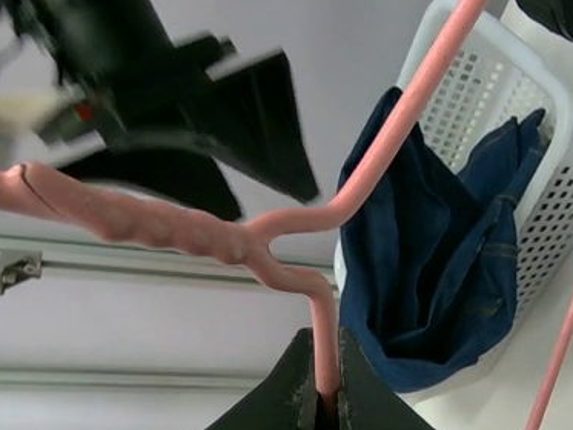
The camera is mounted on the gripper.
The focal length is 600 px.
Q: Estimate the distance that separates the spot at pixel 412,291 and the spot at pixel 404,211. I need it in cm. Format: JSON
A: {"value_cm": 6.9}
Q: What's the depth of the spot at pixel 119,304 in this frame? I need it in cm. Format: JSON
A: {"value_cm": 86.6}
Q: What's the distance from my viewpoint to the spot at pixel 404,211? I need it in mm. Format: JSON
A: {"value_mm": 476}
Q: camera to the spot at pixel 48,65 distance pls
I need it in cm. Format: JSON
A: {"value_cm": 64.1}
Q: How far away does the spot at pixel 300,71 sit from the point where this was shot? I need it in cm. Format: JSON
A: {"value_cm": 70.0}
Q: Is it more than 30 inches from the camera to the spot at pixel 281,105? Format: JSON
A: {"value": false}
